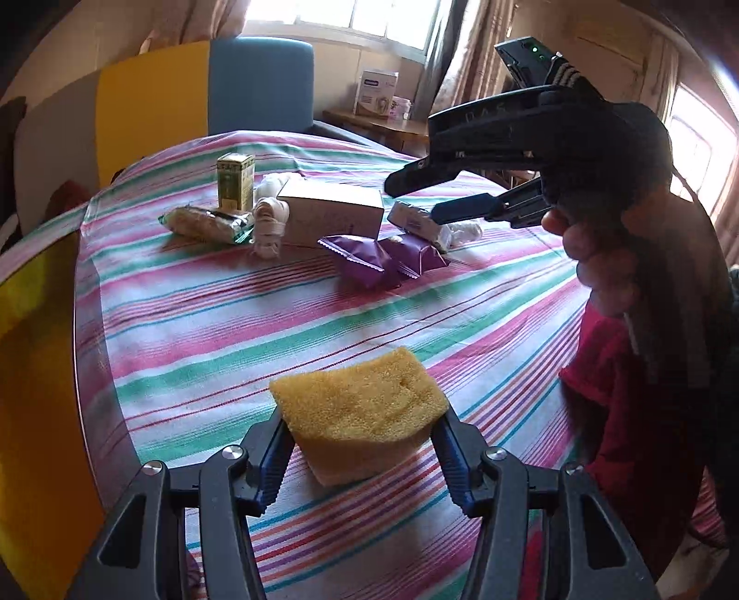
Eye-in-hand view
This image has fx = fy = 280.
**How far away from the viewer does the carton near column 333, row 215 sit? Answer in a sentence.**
The camera is 23.9 centimeters from the carton near column 333, row 215.

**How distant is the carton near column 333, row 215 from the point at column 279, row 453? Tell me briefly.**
roughly 20.7 centimeters

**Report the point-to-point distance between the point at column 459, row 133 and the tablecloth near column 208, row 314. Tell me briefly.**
Around 19.3 centimeters, point to point.

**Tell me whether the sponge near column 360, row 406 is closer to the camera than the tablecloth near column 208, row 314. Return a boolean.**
true

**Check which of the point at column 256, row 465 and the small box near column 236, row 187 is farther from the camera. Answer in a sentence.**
The small box near column 236, row 187 is further.

